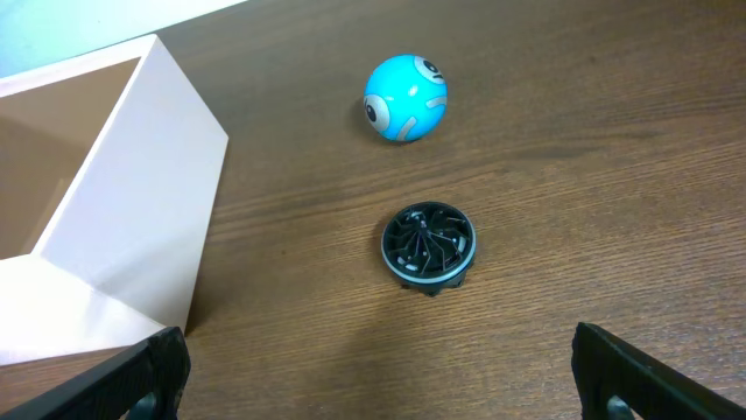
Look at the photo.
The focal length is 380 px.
vertical error from the tool axis to the blue ball at pixel (405,98), wrist view:
up by 3.3 cm
vertical error from the tool axis to the box at pixel (114,139), wrist view:
up by 1.7 cm
sideways offset of the blue ball at pixel (405,98) from fingertips:
right by 2.2 cm
